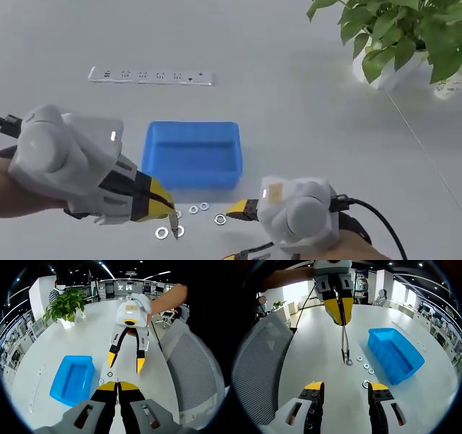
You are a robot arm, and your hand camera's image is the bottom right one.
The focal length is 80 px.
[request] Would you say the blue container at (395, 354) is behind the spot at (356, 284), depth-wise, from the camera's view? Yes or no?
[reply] no
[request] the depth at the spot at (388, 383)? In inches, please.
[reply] Its depth is about 5.8 inches.
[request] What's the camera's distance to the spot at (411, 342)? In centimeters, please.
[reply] Depth: 27.1 centimeters.
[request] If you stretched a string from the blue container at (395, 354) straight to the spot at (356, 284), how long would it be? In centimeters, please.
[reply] That's roughly 193.1 centimeters.
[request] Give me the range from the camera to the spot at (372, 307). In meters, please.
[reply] Estimated at 0.661 meters.
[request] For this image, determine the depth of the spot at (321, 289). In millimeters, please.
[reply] Close to 100 millimeters.
